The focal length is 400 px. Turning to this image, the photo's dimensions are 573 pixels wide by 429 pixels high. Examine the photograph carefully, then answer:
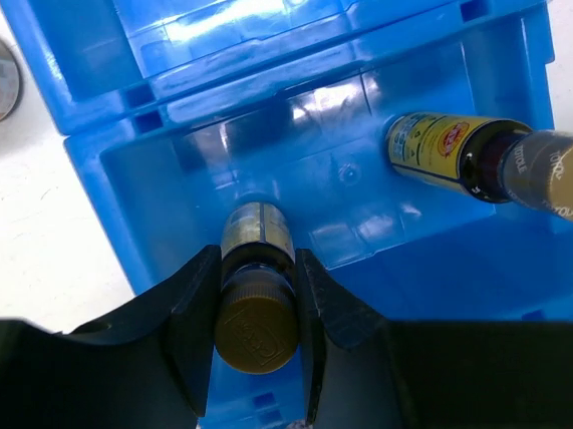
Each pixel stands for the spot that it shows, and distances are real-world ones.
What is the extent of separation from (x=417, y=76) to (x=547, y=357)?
0.26 m

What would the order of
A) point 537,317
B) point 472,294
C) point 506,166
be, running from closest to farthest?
point 506,166
point 537,317
point 472,294

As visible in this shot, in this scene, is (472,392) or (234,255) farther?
(234,255)

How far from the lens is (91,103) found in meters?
0.15

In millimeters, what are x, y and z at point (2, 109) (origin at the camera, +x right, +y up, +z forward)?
(-180, 66, 240)

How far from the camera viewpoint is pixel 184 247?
22.7 centimetres

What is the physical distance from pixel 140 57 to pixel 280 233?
149mm

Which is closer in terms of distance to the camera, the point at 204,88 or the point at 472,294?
the point at 204,88

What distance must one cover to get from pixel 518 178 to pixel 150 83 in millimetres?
142

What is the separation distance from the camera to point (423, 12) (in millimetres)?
151

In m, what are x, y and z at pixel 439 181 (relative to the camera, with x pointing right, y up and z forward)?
(0.076, 0.016, 0.200)

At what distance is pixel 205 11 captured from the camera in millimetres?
245

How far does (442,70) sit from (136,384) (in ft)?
0.87

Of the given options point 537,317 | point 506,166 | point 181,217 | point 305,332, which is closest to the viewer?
point 305,332

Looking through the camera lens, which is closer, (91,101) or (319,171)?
(91,101)

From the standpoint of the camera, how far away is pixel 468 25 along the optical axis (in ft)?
0.50

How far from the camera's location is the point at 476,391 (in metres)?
0.03

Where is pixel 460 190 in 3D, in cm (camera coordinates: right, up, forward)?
(8.0, 1.1, 18.4)

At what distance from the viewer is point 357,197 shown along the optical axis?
282 millimetres

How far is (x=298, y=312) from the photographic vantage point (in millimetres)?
126

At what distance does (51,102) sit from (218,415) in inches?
6.37

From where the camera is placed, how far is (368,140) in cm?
27.2

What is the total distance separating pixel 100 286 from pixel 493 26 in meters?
0.31
